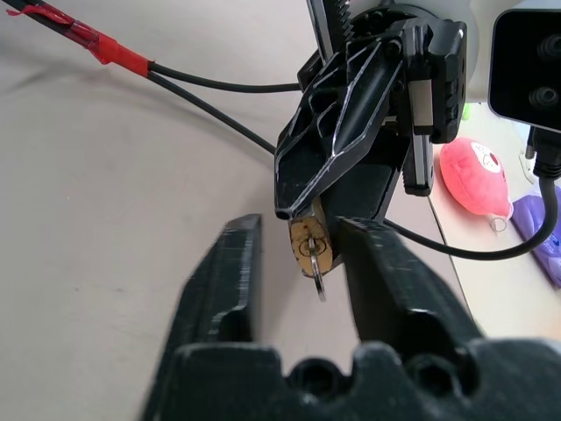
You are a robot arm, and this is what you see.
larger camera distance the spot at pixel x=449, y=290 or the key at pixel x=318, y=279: key at pixel x=318, y=279
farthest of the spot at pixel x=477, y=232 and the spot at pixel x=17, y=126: spot at pixel x=477, y=232
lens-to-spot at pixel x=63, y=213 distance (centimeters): 16
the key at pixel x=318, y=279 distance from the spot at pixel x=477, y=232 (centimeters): 33
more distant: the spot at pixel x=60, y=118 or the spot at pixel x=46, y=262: spot at pixel x=60, y=118
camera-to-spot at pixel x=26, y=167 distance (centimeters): 16
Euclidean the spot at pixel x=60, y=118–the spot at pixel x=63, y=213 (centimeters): 6
